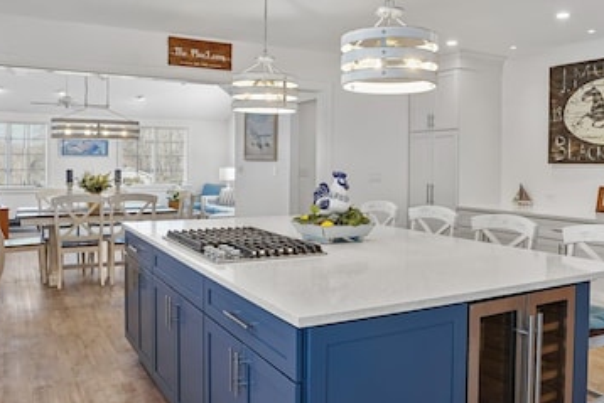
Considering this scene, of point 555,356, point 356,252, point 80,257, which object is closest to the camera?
point 555,356

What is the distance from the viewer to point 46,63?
14.8 ft

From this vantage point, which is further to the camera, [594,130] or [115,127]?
[115,127]

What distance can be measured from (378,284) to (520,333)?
0.55m

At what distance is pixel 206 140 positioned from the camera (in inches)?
469

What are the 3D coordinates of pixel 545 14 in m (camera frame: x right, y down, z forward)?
(1.81, -1.39, 4.08)

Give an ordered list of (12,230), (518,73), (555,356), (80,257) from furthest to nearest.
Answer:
(12,230), (80,257), (518,73), (555,356)

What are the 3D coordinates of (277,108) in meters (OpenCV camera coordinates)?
(-0.15, -0.61, 3.67)

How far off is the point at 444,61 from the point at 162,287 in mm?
3899

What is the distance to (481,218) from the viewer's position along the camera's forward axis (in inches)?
135

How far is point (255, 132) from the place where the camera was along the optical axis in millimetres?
7297

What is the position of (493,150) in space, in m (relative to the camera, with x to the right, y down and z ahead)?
(1.96, -0.52, 5.72)

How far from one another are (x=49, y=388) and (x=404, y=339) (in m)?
2.44

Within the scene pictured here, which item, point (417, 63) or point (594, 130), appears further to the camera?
point (594, 130)

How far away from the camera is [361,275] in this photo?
2.16 meters

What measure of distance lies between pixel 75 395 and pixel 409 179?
3.96 metres

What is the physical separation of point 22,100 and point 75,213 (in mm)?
4776

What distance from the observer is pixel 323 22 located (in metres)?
4.51

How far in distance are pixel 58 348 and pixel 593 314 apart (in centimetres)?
339

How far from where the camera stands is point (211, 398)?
7.59 feet

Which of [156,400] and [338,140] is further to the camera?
[338,140]

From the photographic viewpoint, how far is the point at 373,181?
6.02 metres

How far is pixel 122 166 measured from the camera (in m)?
11.2
